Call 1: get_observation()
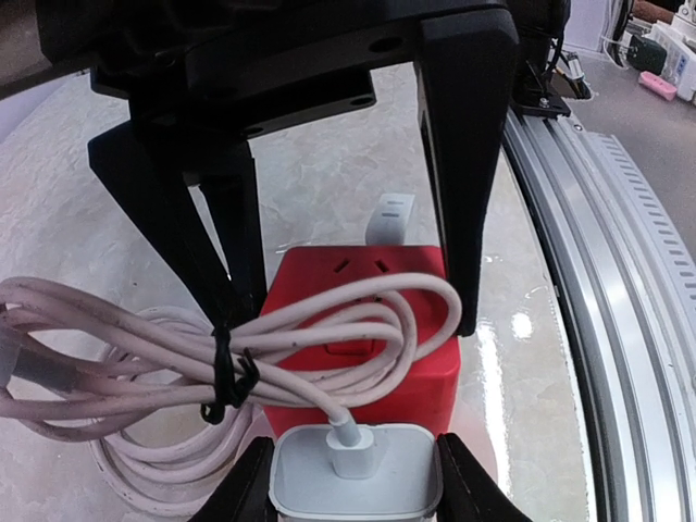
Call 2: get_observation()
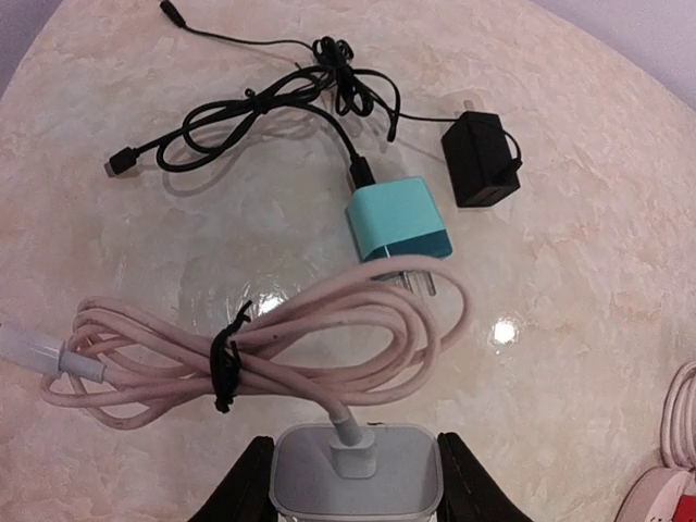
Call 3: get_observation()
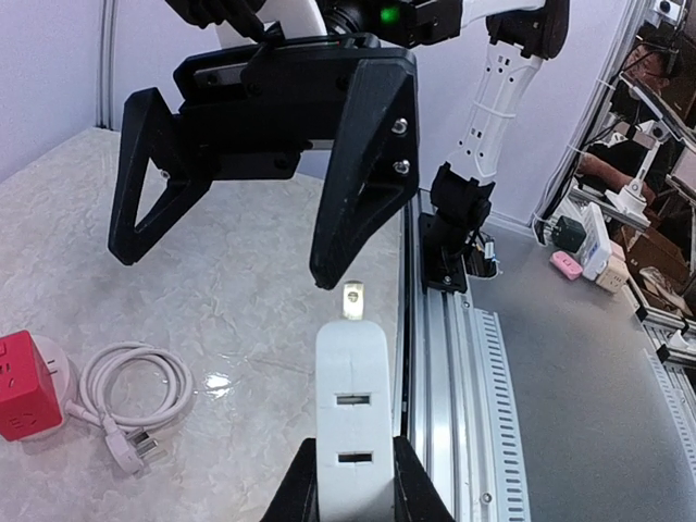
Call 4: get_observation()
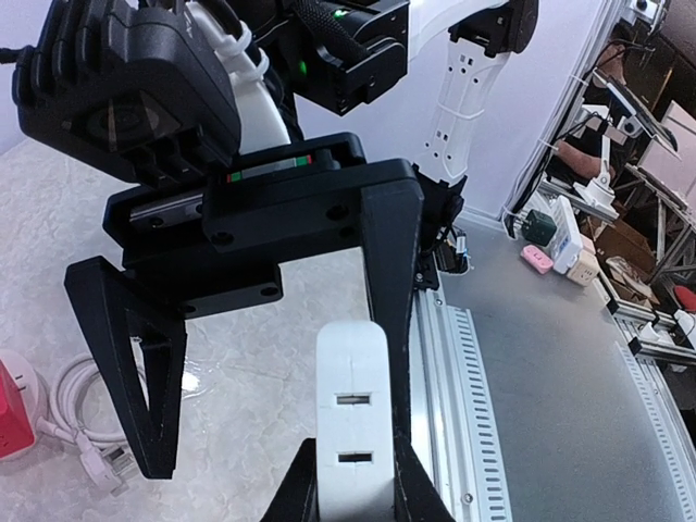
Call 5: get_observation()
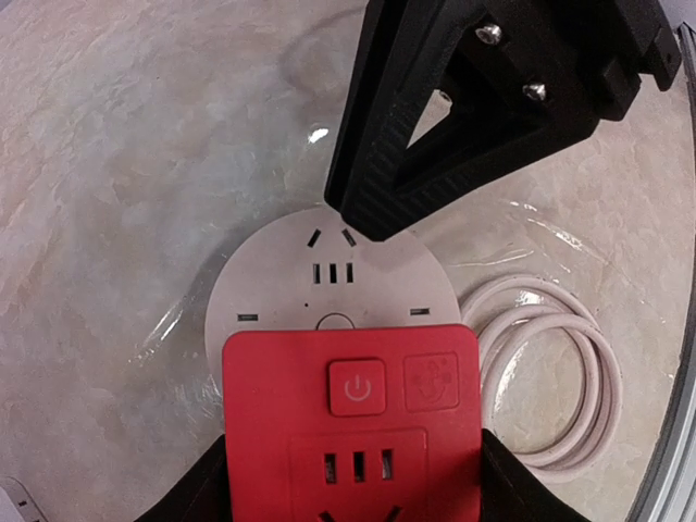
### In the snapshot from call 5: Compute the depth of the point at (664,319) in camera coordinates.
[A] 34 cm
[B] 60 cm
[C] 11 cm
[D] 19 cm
[D] 19 cm

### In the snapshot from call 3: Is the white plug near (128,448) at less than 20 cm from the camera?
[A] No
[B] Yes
[A] No

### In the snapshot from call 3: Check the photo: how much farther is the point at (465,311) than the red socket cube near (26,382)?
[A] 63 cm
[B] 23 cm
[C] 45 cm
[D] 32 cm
[D] 32 cm

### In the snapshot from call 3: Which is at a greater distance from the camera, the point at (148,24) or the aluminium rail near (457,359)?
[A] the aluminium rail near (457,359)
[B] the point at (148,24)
[B] the point at (148,24)

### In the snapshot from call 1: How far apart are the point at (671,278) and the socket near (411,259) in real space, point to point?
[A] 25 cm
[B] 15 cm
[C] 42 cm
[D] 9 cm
[A] 25 cm

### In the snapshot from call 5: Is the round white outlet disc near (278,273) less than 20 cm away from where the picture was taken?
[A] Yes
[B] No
[A] Yes

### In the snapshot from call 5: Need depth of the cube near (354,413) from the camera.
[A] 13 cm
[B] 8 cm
[B] 8 cm

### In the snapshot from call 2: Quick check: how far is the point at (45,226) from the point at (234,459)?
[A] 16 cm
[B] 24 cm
[A] 16 cm

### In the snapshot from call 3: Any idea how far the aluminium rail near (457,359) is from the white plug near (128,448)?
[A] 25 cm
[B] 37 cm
[B] 37 cm

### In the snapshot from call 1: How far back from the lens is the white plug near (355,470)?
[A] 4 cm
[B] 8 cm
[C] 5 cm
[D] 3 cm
[B] 8 cm

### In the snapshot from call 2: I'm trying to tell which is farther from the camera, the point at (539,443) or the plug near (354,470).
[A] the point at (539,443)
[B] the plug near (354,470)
[A] the point at (539,443)

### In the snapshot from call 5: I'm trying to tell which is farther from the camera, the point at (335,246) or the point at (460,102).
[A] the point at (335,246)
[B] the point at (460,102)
[A] the point at (335,246)

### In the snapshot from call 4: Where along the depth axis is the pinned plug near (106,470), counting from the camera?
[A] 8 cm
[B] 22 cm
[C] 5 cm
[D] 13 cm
[B] 22 cm

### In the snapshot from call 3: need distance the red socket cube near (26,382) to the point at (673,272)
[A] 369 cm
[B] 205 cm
[A] 369 cm

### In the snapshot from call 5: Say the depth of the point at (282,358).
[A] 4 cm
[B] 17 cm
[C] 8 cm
[C] 8 cm

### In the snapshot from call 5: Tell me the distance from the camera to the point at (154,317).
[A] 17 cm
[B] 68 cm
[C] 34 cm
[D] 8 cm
[A] 17 cm

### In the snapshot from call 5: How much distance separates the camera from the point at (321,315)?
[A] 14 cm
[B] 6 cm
[A] 14 cm

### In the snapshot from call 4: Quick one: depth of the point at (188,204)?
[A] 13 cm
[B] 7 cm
[A] 13 cm

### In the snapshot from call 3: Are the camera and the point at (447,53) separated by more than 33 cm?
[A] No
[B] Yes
[B] Yes

